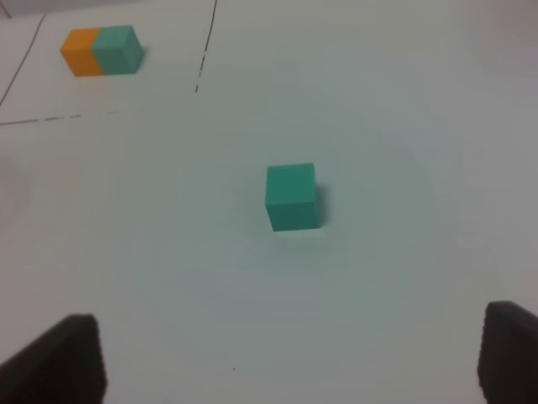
Horizontally, the teal cube at pixel (292, 196) is offset from the gripper to the right.
To be level with the teal cube at pixel (292, 196), the gripper must still advance 276 mm.
